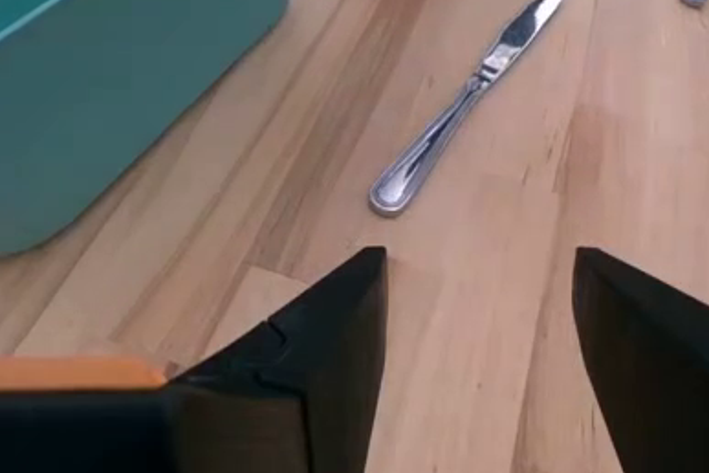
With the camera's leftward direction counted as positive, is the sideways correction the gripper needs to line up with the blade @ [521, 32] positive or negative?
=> negative
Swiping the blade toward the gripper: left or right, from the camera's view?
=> left
